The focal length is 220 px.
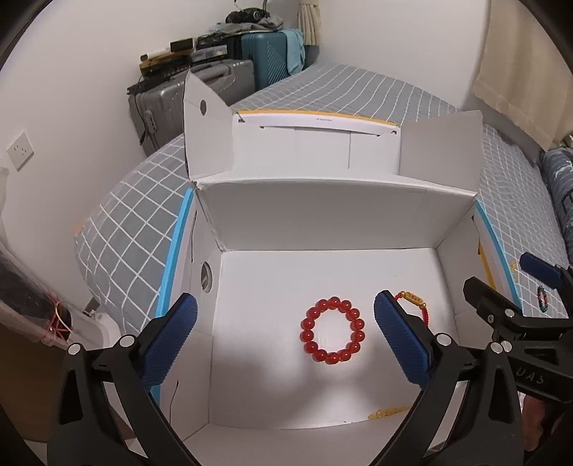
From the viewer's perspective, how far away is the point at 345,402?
181 mm

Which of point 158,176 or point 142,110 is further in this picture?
point 142,110

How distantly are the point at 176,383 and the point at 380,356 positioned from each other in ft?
0.694

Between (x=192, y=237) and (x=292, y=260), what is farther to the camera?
(x=292, y=260)

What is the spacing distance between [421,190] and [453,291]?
6.60 inches

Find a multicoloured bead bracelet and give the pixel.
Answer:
[543, 299]

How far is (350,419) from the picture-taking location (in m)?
0.169

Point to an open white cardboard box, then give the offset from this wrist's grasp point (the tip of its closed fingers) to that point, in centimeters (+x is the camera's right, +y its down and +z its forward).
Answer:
[322, 215], offset (4.0, -5.6, 10.1)

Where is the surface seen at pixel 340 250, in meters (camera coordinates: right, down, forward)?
(0.075, 0.020, 0.290)

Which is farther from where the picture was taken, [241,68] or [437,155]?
[241,68]

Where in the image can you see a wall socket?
(21, 151)

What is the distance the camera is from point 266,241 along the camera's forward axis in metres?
0.270

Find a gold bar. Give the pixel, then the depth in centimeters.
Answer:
(415, 299), 24.0 centimeters

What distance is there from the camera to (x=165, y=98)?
1.517ft

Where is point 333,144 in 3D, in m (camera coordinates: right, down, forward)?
(0.094, -0.175, 0.393)

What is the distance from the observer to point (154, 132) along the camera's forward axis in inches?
22.17

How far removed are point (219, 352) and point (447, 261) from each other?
0.332 metres

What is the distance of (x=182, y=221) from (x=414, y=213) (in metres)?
0.245

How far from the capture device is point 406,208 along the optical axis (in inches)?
8.68

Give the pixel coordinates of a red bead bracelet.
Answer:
(332,335)

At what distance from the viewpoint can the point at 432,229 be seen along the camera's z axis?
0.254 meters

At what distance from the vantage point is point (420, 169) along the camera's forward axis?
0.332 m
